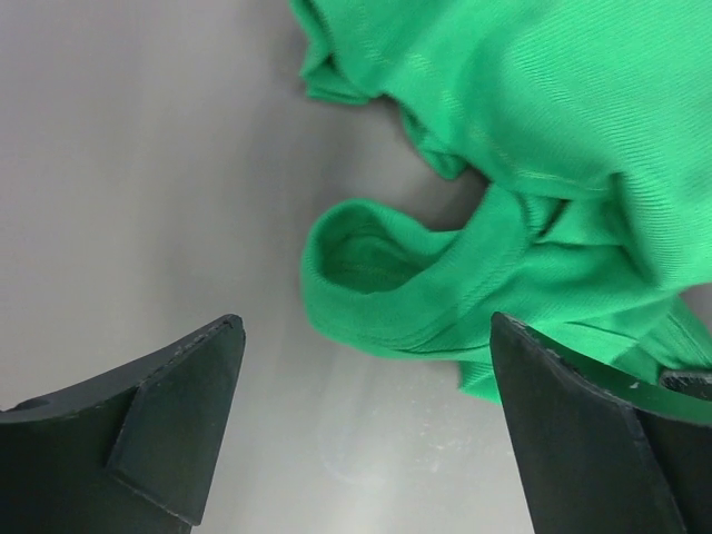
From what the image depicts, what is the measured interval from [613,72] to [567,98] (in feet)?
0.05

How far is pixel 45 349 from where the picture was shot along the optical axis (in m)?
0.18

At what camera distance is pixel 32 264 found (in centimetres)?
18.1

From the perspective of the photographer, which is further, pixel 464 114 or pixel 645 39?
pixel 464 114

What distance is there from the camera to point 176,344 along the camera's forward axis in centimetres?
11.4

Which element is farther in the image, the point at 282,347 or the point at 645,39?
the point at 282,347

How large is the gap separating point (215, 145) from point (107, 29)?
0.06 meters

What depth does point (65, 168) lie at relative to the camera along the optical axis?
0.18 metres

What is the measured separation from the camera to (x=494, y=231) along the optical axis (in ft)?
0.52

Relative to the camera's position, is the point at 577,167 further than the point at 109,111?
No

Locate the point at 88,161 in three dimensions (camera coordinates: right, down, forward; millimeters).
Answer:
(-115, -44, 180)

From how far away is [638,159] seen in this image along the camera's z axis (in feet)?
0.47

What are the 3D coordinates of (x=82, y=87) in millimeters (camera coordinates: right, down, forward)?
(-115, -74, 177)

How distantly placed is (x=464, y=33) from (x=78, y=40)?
0.15 metres

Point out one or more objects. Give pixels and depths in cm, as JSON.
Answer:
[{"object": "curled green strap", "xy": [391, 289], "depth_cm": 17.9}]

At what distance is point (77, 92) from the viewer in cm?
17.7

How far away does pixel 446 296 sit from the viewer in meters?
0.16

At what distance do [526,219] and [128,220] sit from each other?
16.3 cm
